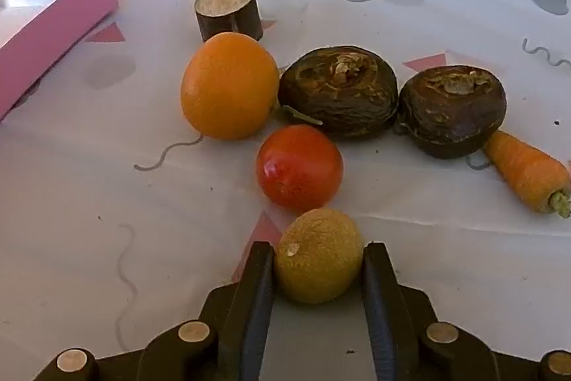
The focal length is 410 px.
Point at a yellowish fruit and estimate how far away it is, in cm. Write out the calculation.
Pixel: (318, 251)
Opposite edges: (314, 303), (323, 208)
Span in pixels = √((323 - 314)² + (303 - 208)²) = 95 px
Real span ≈ 2.7 cm
Depth = focal length · real span / span in pixels = 410 · 2.7 / 95 = 11.7 cm
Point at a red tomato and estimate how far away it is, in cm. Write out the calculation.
Pixel: (300, 164)
Opposite edges: (262, 144), (335, 192)
Span in pixels = √((335 - 262)² + (192 - 144)²) = 87 px
Real span ≈ 2.8 cm
Depth = focal length · real span / span in pixels = 410 · 2.8 / 87 = 13.2 cm
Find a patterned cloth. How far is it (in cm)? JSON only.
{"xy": [153, 211], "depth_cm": 13.2}
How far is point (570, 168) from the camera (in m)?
0.151
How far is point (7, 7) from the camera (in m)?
0.245
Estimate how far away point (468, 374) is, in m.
0.062
